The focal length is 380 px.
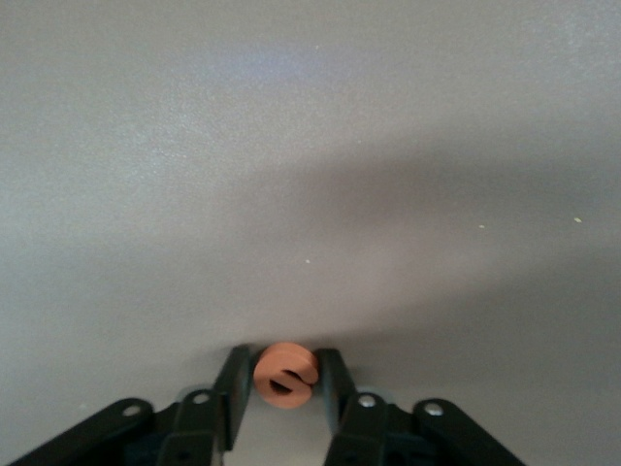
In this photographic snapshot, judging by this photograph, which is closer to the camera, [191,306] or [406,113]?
[406,113]

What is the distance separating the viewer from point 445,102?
13.2 cm

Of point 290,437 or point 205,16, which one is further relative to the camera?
point 290,437

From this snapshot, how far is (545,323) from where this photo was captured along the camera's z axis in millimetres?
144

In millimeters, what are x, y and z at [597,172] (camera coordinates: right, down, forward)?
(101, -22, 132)

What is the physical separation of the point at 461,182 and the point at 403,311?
0.054 m

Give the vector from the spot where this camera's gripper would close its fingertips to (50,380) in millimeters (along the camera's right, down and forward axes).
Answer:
(-109, 7, 7)

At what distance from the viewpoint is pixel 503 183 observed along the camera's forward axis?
0.445 ft

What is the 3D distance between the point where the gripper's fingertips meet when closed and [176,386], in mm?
50

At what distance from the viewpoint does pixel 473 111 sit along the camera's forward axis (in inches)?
5.19

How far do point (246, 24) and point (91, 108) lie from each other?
69 mm

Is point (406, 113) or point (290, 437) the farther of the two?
point (290, 437)

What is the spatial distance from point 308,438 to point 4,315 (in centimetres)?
14.6

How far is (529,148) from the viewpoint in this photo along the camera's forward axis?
13.2 cm

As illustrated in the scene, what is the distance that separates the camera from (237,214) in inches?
5.79

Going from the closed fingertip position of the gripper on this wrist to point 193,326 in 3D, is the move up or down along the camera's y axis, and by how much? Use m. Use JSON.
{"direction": "up", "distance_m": 0.021}

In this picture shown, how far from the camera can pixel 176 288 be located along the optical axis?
0.510 ft

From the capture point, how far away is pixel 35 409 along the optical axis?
174 millimetres

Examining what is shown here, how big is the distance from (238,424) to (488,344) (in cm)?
10.2

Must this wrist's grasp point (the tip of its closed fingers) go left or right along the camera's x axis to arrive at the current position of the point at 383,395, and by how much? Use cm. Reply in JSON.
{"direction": "right", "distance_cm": 4.0}

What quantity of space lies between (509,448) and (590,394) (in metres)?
0.039

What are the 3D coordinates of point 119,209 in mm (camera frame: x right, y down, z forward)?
(-78, -10, 151)

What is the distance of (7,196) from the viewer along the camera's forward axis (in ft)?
0.510

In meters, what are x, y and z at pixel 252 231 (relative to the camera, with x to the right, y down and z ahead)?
(-0.024, -0.001, 0.148)

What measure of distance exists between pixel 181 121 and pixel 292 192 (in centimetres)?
5.0
